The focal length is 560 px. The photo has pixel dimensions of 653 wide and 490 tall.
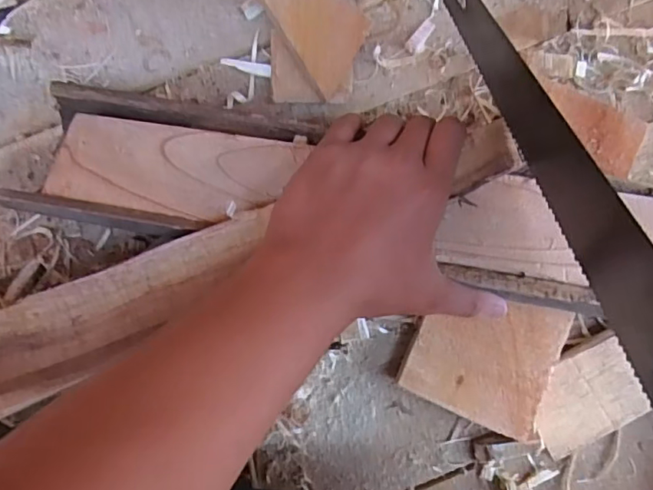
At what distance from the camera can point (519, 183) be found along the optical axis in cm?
33.2

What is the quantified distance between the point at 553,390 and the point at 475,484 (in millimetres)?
87

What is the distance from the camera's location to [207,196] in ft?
1.127

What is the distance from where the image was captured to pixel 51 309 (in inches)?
11.96

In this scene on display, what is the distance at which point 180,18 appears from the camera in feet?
1.348

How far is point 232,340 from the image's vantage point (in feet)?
0.719

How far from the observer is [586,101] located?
386 millimetres

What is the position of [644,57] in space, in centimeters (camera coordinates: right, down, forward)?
(23.7, -14.0, 40.9)

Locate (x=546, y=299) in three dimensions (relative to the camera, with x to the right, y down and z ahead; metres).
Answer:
(0.127, 0.032, 0.317)

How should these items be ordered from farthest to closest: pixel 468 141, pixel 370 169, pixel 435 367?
pixel 435 367, pixel 468 141, pixel 370 169

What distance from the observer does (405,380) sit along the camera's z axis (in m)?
0.375

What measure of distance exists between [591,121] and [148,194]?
303mm

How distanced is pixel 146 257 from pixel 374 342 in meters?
0.172

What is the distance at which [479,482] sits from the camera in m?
0.393

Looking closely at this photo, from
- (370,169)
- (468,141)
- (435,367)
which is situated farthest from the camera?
(435,367)

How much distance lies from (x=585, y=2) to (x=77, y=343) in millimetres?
416

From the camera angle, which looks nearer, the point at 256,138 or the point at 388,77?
the point at 256,138

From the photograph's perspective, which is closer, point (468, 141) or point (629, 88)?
point (468, 141)

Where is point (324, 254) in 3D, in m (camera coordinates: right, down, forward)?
(-0.001, 0.005, 0.267)

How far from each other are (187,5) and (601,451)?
1.448ft

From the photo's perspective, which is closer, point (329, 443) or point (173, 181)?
point (173, 181)

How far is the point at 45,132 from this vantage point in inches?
16.11

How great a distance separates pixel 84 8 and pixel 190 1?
7.7 cm
